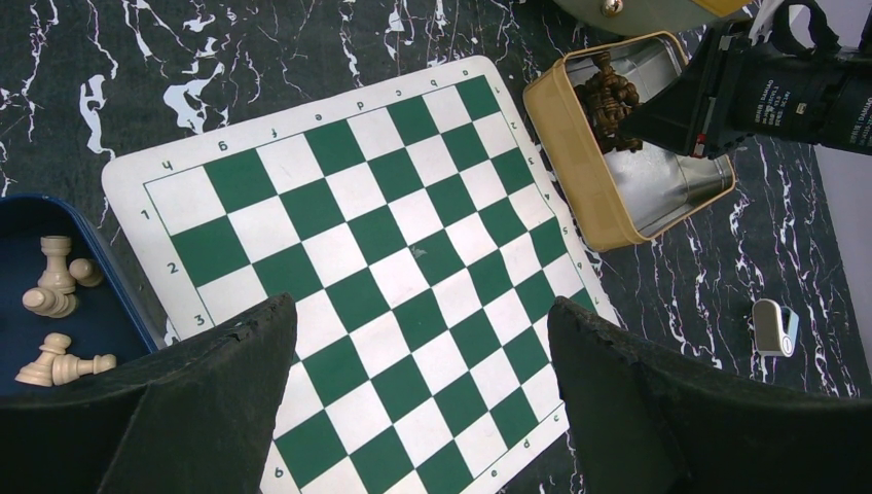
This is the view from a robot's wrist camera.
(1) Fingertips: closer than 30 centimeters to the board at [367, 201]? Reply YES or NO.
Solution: YES
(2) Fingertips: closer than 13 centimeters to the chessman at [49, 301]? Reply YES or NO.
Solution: NO
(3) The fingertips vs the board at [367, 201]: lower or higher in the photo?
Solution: lower
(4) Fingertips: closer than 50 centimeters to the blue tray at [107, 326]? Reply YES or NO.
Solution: YES
